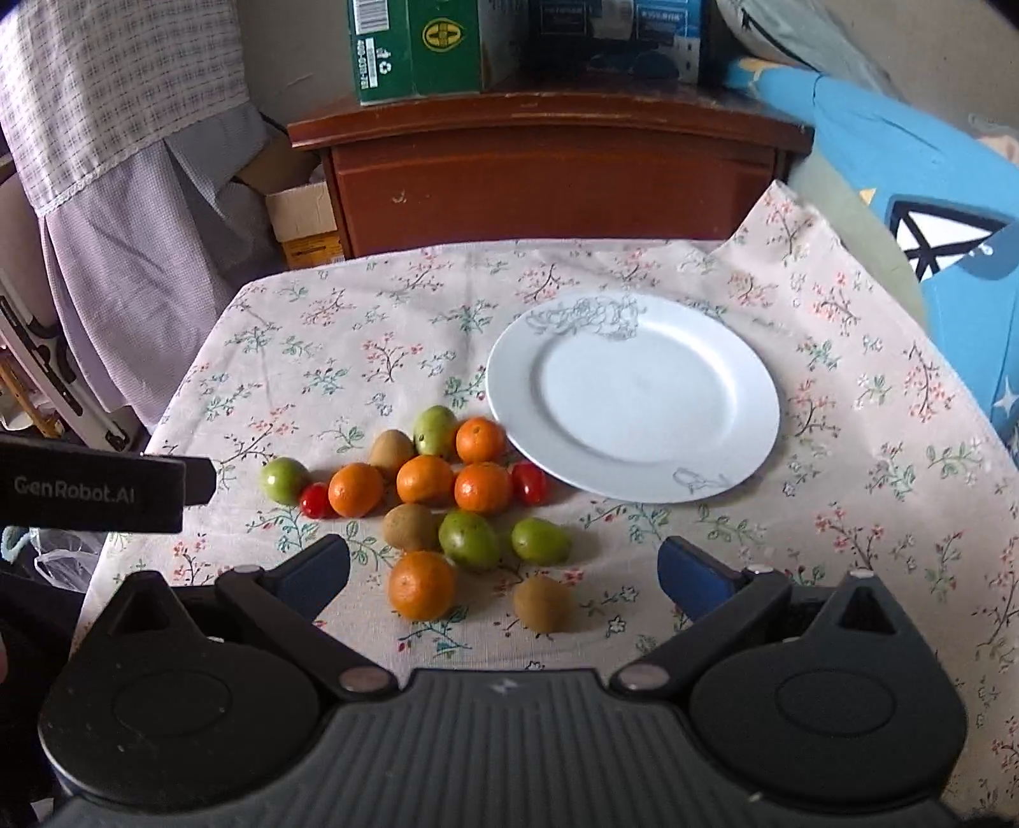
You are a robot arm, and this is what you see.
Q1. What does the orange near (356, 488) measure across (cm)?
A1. approximately 3.3 cm

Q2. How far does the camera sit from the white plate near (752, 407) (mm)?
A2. approximately 287 mm

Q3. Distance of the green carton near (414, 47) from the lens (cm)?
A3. approximately 28.6 cm

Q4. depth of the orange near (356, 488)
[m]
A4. approximately 0.247 m

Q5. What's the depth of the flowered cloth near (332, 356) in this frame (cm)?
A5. approximately 36.2 cm

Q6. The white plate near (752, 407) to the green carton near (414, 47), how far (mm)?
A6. approximately 378 mm

